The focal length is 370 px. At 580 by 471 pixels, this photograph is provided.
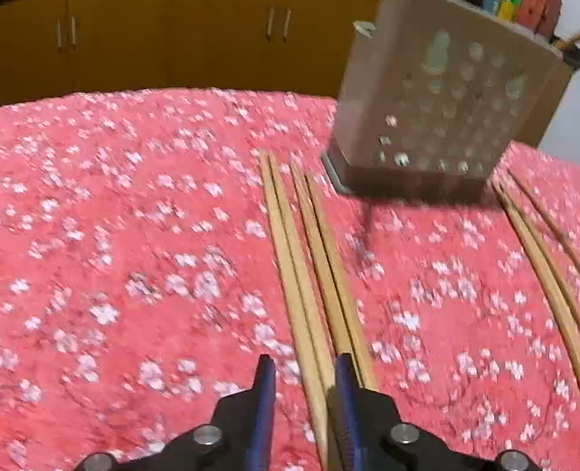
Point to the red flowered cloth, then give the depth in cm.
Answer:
[12, 276], 15.2 cm

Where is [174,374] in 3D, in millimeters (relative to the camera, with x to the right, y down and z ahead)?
(-47, 55, 135)

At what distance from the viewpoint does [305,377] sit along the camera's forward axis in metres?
0.142

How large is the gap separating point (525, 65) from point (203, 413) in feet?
0.867

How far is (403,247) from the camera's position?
213 millimetres

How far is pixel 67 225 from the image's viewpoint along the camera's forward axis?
0.185 m

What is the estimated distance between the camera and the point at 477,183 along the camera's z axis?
25.9 cm

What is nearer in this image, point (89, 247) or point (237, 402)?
point (237, 402)

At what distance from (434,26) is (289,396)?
7.67 inches

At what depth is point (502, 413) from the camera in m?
0.138

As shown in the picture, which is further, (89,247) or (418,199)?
(418,199)

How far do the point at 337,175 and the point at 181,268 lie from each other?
128 millimetres

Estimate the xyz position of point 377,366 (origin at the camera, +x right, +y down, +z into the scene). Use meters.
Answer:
(0.039, 0.058, 0.152)

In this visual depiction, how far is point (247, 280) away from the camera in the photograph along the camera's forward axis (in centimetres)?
17.8

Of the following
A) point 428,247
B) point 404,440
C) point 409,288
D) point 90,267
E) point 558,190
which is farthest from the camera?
point 558,190

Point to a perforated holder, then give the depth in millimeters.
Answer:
[443,91], 193 millimeters

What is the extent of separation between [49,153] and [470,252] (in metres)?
0.317

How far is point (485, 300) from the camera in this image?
19.2cm

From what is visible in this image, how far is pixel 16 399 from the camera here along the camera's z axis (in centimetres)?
10.9
